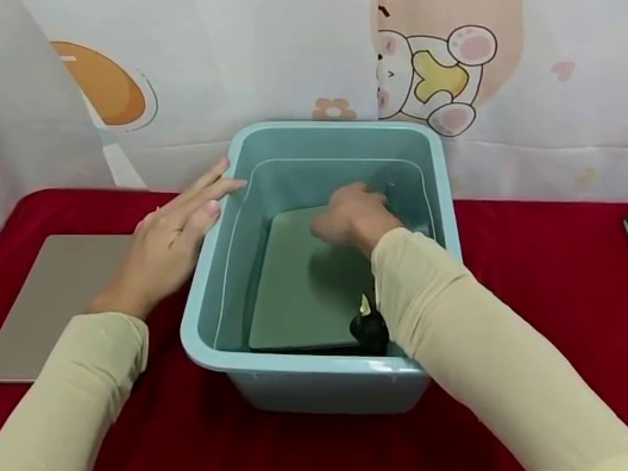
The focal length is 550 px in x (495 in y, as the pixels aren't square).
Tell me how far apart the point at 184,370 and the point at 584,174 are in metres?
0.548

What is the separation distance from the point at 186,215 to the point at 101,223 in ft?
1.027

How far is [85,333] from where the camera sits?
46.6cm

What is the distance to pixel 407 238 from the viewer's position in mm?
422

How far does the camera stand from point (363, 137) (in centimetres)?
60.3

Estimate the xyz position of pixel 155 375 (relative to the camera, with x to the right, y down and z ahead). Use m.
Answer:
(-0.167, 0.163, 0.614)

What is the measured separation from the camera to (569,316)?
0.621 meters

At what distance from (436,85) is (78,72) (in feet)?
1.299

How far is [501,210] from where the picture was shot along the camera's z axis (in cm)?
73.0

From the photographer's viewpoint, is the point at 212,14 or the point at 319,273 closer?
the point at 212,14

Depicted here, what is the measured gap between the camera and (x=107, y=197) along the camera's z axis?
2.656 feet

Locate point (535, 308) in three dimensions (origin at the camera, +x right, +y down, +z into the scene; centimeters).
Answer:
(25.4, 9.2, 63.4)

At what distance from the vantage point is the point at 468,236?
712 millimetres

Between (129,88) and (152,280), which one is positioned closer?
(152,280)

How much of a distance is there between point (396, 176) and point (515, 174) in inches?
6.73

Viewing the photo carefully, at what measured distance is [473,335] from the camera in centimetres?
36.7

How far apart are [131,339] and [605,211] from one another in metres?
0.598

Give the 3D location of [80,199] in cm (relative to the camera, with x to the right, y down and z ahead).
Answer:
(-33.0, -5.8, 79.4)

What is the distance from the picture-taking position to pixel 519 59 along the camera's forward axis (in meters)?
0.551

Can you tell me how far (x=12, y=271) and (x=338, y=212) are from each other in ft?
1.434
